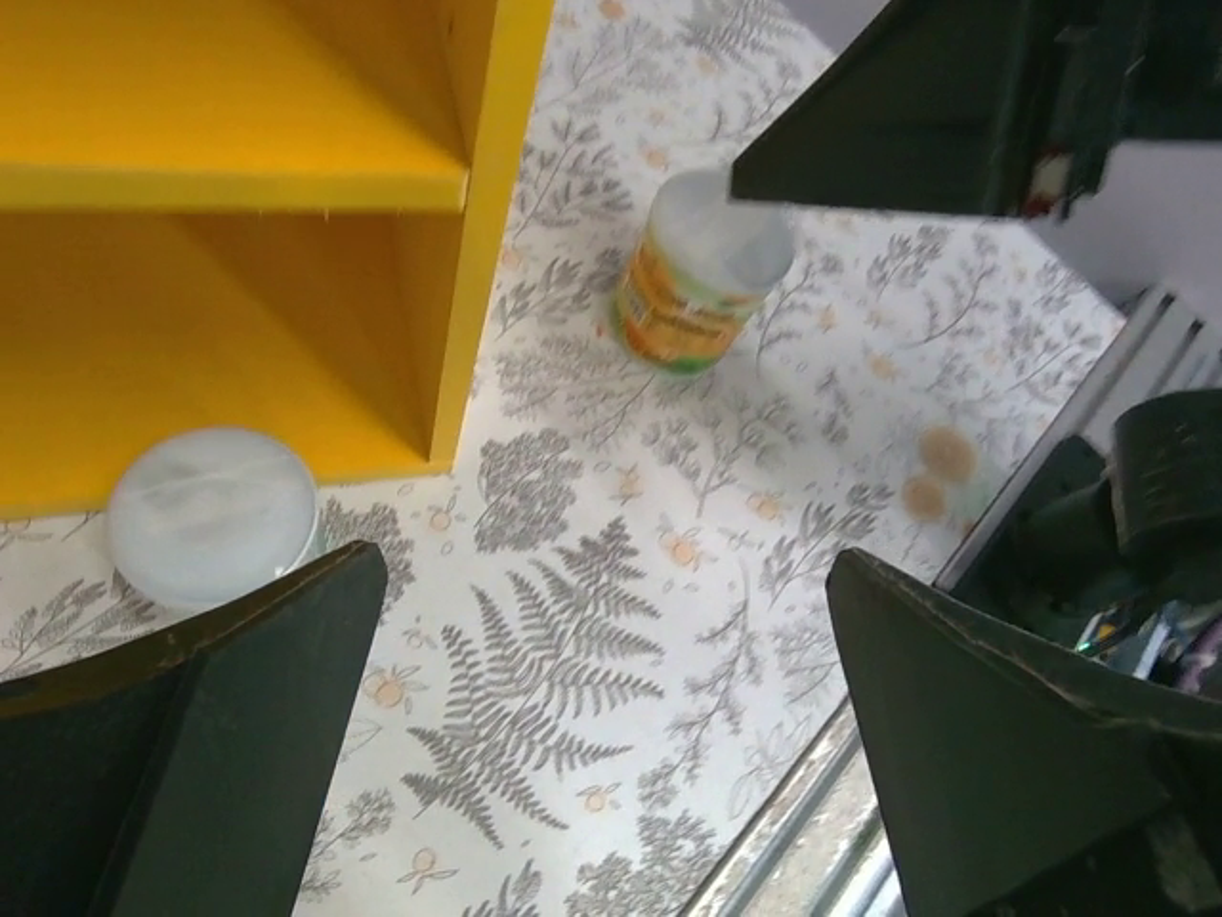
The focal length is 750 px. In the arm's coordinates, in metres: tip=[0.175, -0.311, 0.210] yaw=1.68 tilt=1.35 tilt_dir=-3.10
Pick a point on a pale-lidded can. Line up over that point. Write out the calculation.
Pale-lidded can: at (711, 256)
Going straight down, the gripper lands at: (469, 711)
Offset right in the picture ≈ 0.084 m
Offset up in the picture ≈ 0.197 m
Picture right, in the arm's axes = (cos(yaw), sin(yaw)) = (cos(1.68), sin(1.68)) = (-0.109, 0.994)
Picture up, in the arm's axes = (-sin(yaw), cos(yaw)) = (-0.994, -0.109)
Move = offset right × picture right + offset up × picture up = 0.084 × (-0.109, 0.994) + 0.197 × (-0.994, -0.109) = (-0.205, 0.062) m
Goal = tip + move = (0.175, -0.311) + (-0.205, 0.062) = (-0.030, -0.249) m
Length of the move = √((-0.205)² + 0.062²) = 0.214 m
Lined up before moving (within 0.02 m)? 0.214 ≥ 0.02, so no
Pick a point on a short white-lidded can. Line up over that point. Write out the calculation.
Short white-lidded can: at (214, 511)
Going straight down, the gripper lands at: (469, 711)
Offset right in the picture ≈ -0.102 m
Offset up in the picture ≈ 0.052 m
Picture right, in the arm's axes = (cos(yaw), sin(yaw)) = (cos(1.68), sin(1.68)) = (-0.109, 0.994)
Picture up, in the arm's axes = (-sin(yaw), cos(yaw)) = (-0.994, -0.109)
Move = offset right × picture right + offset up × picture up = -0.102 × (-0.109, 0.994) + 0.052 × (-0.994, -0.109) = (-0.041, -0.107) m
Goal = tip + move = (0.175, -0.311) + (-0.041, -0.107) = (0.134, -0.418) m
Length of the move = √((-0.041)² + (-0.107)²) = 0.115 m
Lined up before moving (within 0.02 m)? 0.115 ≥ 0.02, so no
